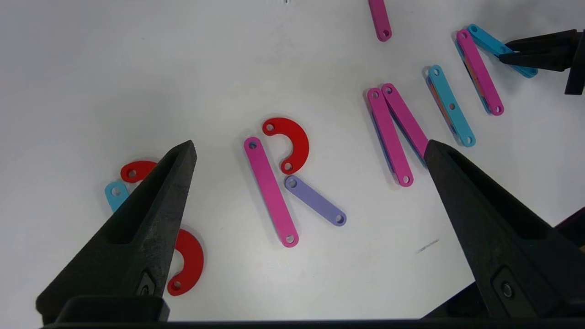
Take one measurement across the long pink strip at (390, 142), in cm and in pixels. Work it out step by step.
Real span ≈ 12.9 cm
Opposite edges: (371, 89), (407, 186)
Span in pixels = √((407 - 371)² + (186 - 89)²) = 103 px
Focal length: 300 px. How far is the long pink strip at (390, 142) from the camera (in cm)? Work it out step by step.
Distance from the camera = focal length × real span / span in pixels = 300 × 12.9 / 103 = 37.6 cm
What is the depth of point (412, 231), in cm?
37.4
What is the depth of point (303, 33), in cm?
36.8
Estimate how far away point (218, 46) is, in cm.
34.6
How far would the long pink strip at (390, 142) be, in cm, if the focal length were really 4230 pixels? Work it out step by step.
Distance from the camera = focal length × real span / span in pixels = 4230 × 12.9 / 103 = 529.8 cm
